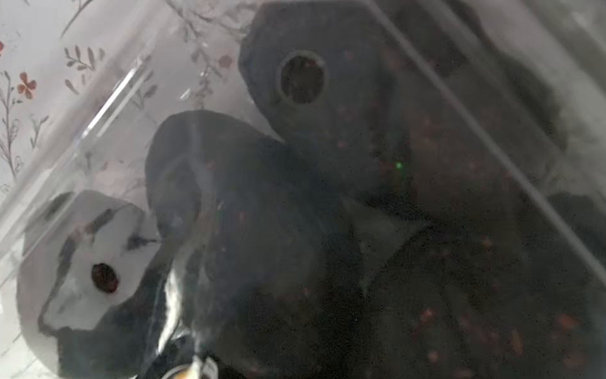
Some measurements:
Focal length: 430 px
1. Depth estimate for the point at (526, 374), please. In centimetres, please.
8.1 cm
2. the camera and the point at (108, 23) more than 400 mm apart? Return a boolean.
False
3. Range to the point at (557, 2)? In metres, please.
0.140 m
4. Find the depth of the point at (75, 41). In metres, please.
0.177 m
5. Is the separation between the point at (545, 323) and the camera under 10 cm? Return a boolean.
True
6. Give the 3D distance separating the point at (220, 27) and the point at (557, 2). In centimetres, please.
10.6 cm
